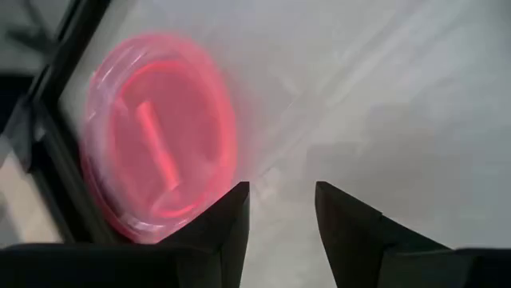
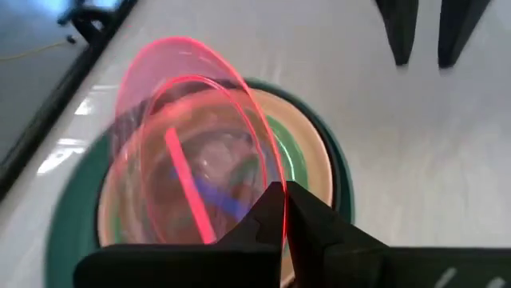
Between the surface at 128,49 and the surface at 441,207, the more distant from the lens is the surface at 128,49.
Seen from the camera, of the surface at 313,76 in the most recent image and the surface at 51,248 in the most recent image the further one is the surface at 313,76 in the most recent image.
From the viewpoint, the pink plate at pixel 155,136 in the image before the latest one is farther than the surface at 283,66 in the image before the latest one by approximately 0.047 m.
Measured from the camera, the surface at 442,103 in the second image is 0.252 m away.
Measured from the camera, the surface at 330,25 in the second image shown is 0.335 m away.
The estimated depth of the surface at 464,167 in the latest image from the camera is 0.219 m.
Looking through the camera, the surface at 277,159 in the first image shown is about 0.163 m away.
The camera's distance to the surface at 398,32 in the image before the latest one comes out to 0.130 m.
